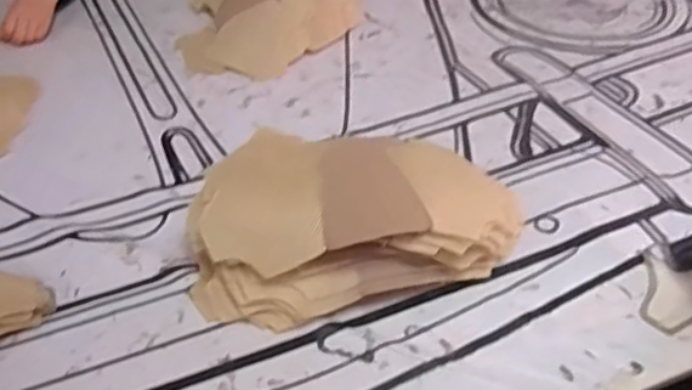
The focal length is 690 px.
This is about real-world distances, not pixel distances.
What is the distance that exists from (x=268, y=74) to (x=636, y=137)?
54.3 centimetres

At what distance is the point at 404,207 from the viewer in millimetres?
709

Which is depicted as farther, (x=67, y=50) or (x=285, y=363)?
(x=67, y=50)

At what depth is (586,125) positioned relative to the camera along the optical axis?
3.356 ft

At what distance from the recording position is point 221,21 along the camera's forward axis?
3.944 feet

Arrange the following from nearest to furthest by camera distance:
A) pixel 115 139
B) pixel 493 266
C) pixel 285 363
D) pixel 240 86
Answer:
pixel 285 363, pixel 493 266, pixel 115 139, pixel 240 86

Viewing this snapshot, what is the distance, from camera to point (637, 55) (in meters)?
1.158

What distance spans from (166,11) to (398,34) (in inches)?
17.33

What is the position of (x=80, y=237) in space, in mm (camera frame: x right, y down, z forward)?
(-335, 53, 831)

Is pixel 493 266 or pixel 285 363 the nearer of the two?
pixel 285 363

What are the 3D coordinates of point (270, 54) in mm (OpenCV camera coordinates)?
(-126, -225, 1119)

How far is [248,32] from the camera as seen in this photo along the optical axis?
114.5cm

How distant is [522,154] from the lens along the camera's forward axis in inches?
38.37

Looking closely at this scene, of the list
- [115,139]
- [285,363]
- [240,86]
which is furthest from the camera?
[240,86]

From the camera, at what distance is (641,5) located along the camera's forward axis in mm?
1263

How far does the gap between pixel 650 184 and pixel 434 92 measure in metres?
0.325

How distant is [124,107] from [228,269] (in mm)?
428

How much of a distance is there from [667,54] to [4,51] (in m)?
1.103

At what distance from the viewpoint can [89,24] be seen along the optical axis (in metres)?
1.247

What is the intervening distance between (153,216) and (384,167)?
1.045 feet

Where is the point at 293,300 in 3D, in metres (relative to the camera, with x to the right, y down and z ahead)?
(-0.058, 0.113, 0.722)

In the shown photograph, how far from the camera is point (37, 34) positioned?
1.210 metres
